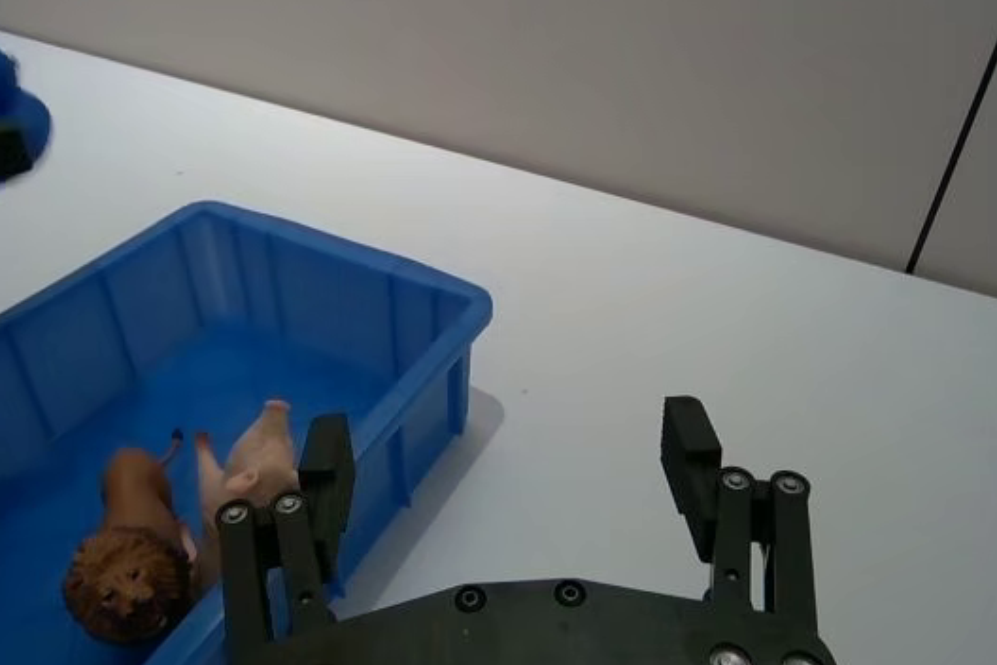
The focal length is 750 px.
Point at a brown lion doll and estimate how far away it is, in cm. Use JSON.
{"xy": [125, 586], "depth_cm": 21.8}
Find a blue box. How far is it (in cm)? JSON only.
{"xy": [227, 310], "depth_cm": 41.0}
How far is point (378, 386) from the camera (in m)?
0.377
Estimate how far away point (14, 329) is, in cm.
30.8
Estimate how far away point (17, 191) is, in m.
0.536
